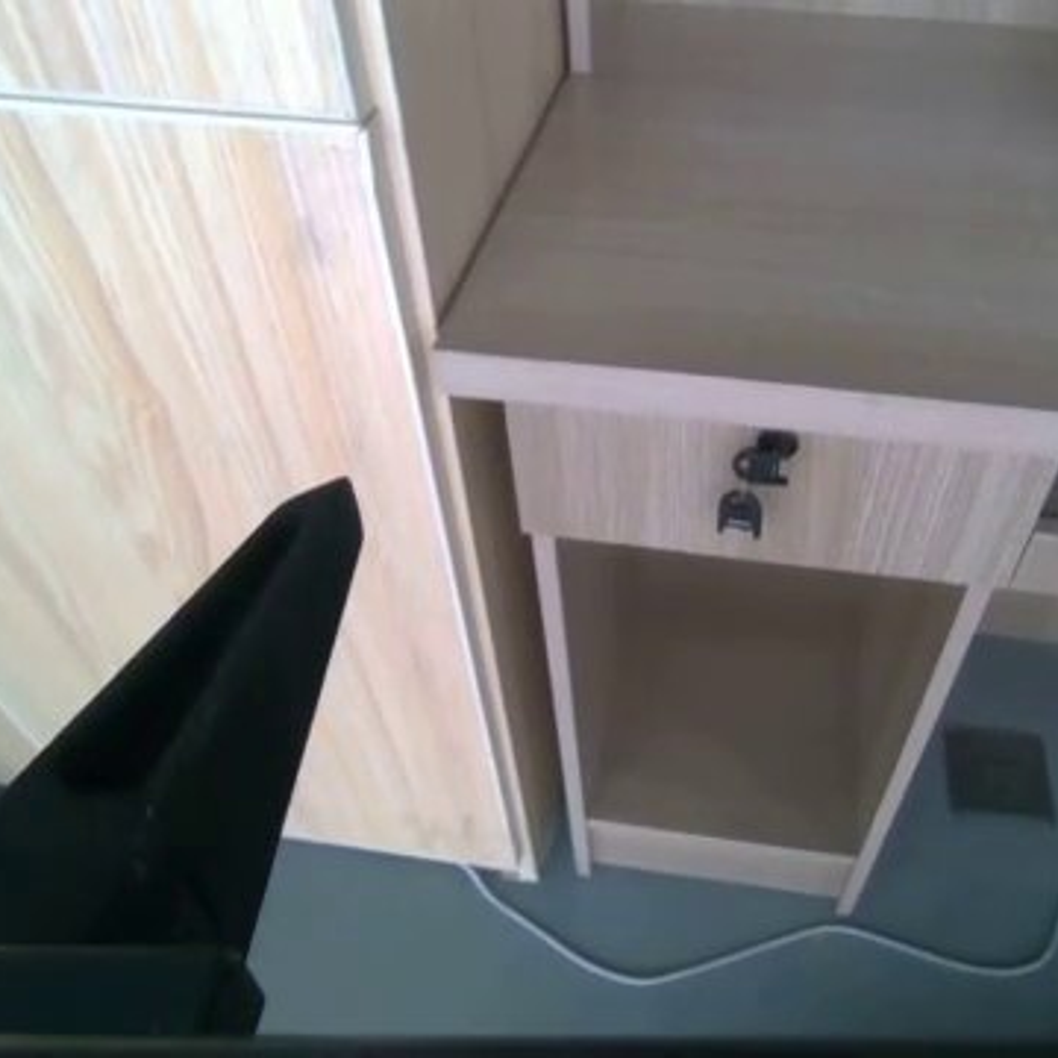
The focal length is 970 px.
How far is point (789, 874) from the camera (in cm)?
91.3
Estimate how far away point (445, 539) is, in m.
0.55
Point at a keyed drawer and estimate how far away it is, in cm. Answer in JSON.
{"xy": [918, 512], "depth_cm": 50.9}
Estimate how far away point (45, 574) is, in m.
0.63
